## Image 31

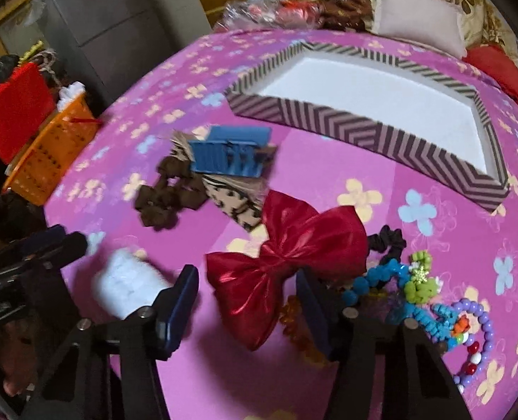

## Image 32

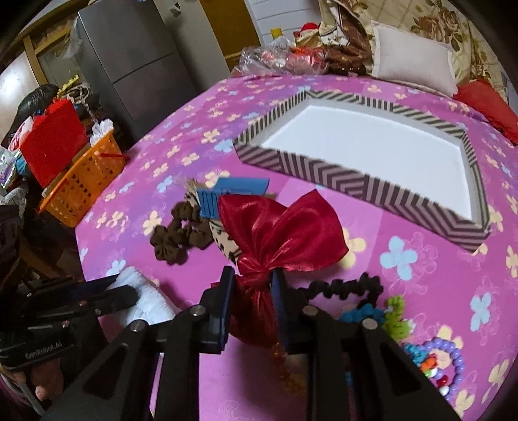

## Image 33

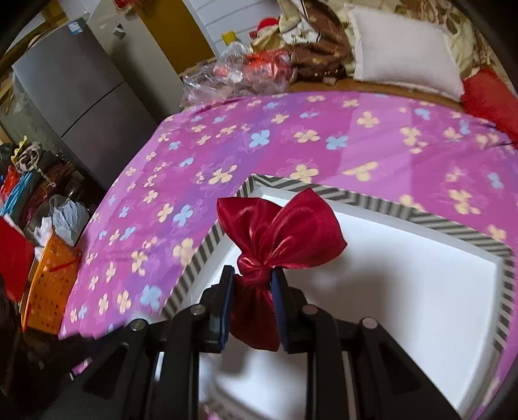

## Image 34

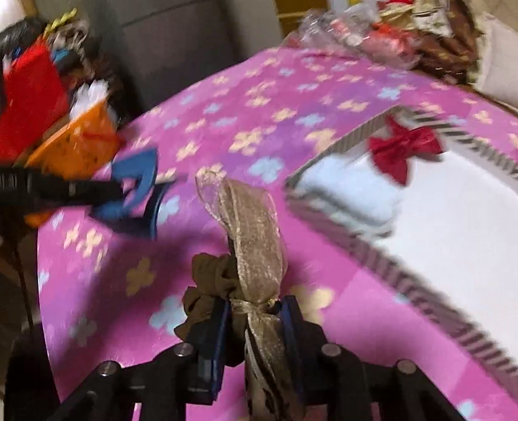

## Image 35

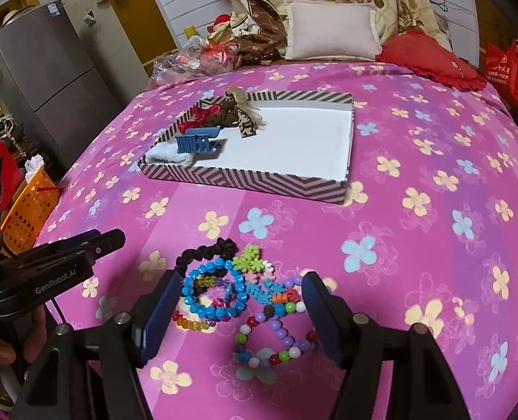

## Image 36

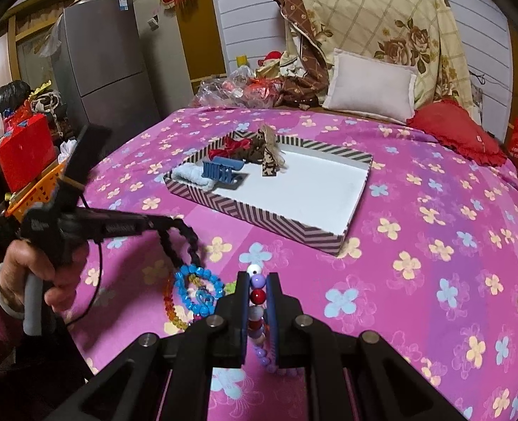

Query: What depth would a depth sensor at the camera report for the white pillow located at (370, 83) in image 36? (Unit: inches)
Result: 28.8
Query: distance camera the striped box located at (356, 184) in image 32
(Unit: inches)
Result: 6.7
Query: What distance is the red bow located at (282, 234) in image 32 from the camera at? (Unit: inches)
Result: 4.5
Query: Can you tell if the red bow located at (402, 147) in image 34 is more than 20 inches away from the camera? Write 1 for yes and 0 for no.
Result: 0
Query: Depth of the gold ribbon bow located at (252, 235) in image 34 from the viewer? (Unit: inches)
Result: 4.0
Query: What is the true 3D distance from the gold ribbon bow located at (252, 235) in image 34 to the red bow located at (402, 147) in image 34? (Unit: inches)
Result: 9.1
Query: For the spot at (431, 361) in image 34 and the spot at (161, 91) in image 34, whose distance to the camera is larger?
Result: spot at (161, 91) in image 34
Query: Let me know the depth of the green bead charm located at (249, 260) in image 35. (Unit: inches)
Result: 7.9
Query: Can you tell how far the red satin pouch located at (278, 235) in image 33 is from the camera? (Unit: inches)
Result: 4.5
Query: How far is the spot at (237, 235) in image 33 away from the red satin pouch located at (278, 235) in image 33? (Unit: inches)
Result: 1.0
